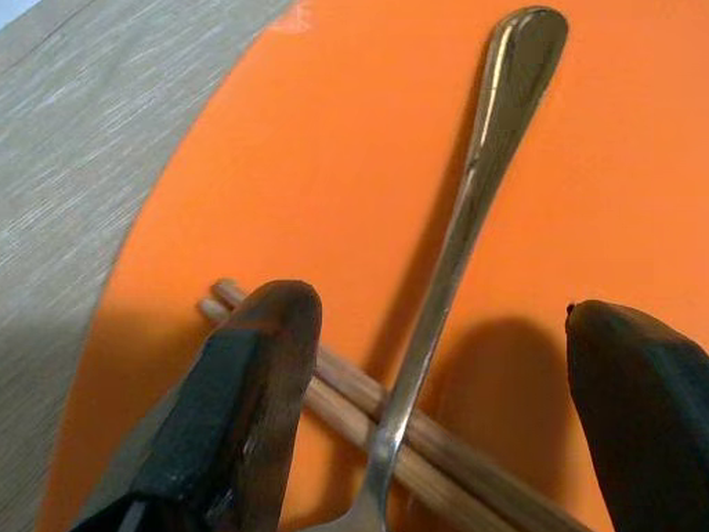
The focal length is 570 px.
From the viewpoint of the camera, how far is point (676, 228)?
0.11 metres

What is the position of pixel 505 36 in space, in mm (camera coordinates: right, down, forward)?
(38, -58, 138)

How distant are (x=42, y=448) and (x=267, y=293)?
0.08 m

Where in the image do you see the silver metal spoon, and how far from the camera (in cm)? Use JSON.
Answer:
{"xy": [478, 187], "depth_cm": 12.6}

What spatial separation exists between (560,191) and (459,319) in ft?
0.12

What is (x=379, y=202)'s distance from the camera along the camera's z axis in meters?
0.13

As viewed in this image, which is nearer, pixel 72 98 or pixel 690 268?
pixel 690 268

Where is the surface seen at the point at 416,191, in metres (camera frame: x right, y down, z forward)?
(0.015, -0.017, 0.130)

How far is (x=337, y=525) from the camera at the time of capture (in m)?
0.10

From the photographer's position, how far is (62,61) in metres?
0.21

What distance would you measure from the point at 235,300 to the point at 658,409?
9.0 centimetres

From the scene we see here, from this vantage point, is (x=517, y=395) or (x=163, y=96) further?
(x=163, y=96)

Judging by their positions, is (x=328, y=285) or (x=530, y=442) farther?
(x=328, y=285)

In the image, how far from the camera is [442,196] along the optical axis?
0.420 ft

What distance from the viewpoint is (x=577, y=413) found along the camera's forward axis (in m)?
0.10

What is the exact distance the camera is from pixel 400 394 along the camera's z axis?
111 millimetres

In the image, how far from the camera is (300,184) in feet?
0.46

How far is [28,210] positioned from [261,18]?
0.09m
